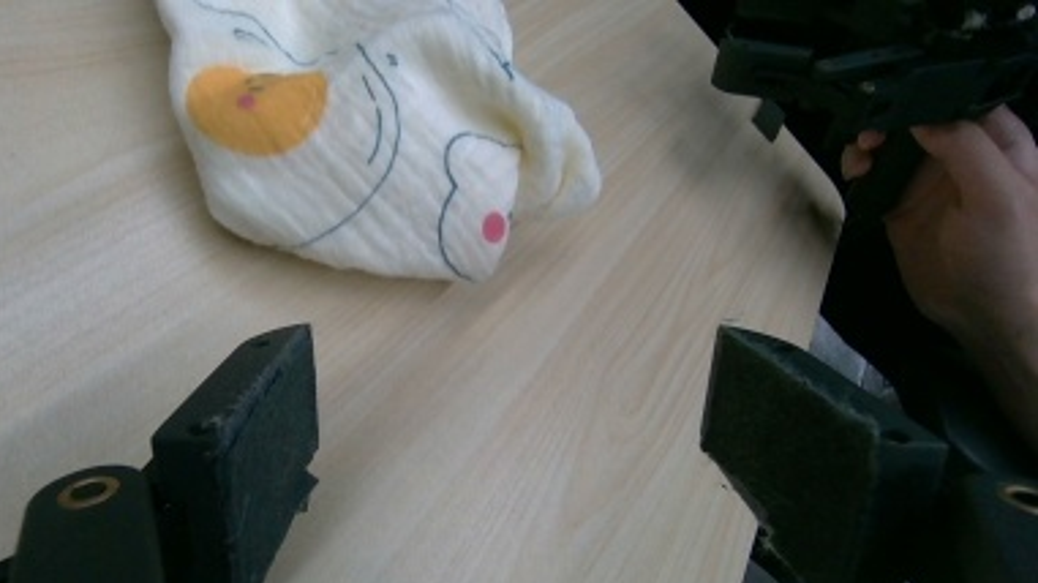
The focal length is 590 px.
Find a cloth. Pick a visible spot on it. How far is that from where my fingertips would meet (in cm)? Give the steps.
Where the fingertips would meet: pixel (510, 366), depth ≈ 11.4 cm
Cloth: pixel (377, 143), depth ≈ 14.9 cm
Ahead = object depth − fingertip depth = 14.9 − 11.4 = 3.5 cm
Right of the fingertips ≈ -3.1 cm
Down from the fingertips ≈ -5.4 cm
Total distance = √(ahead² + right² + down²) = √(3.5² + (-3.1)² + (-5.4)²) = 7.1 cm
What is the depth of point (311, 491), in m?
0.143
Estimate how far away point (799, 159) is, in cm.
39.1
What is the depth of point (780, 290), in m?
0.305
